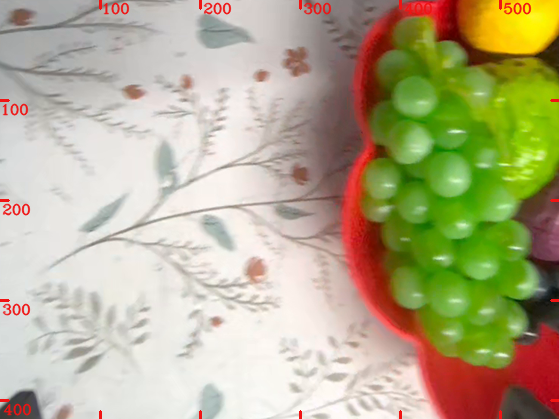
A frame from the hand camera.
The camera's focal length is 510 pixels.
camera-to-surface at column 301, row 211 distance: 279 mm
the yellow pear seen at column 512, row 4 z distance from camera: 250 mm
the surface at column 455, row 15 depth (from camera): 269 mm
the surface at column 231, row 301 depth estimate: 263 mm
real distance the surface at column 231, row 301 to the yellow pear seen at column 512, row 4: 200 mm
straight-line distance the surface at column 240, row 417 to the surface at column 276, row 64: 170 mm
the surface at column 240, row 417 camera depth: 263 mm
